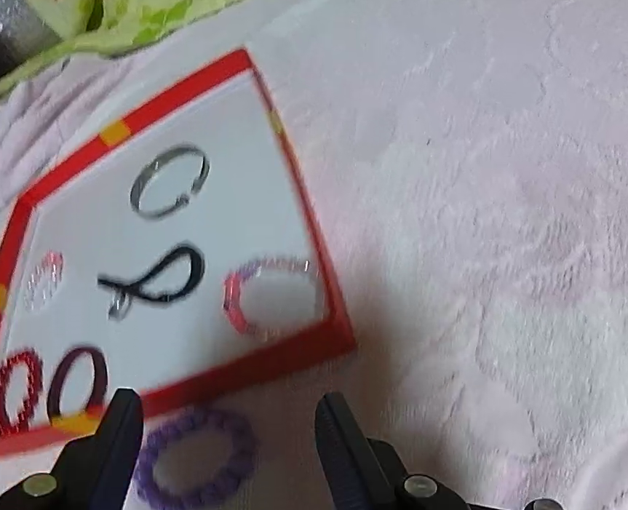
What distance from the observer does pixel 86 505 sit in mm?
64

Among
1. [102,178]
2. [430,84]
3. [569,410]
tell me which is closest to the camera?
[569,410]

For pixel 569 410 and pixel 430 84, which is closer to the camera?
pixel 569 410

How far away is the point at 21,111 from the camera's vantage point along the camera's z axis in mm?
498

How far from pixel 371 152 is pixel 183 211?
0.407ft

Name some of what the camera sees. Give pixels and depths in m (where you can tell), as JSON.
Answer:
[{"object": "red-rimmed tray", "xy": [64, 175], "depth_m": 0.372}, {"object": "silver bangle", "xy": [169, 182]}, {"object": "purple beaded bracelet", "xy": [199, 463]}]

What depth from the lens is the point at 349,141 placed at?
0.27 m

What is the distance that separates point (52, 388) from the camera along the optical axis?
0.766 feet

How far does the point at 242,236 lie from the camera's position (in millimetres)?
246

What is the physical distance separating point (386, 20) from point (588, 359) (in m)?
0.32

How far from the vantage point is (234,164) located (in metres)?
0.29

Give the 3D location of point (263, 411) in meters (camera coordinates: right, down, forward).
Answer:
(-0.020, 0.067, 0.184)

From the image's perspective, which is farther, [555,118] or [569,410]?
[555,118]

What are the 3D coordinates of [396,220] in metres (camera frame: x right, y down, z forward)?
(0.042, -0.017, 0.222)

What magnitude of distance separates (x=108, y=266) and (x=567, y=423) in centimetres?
27.9

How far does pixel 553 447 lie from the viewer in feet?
0.44

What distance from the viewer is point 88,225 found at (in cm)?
32.0

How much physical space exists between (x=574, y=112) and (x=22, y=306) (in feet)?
1.35
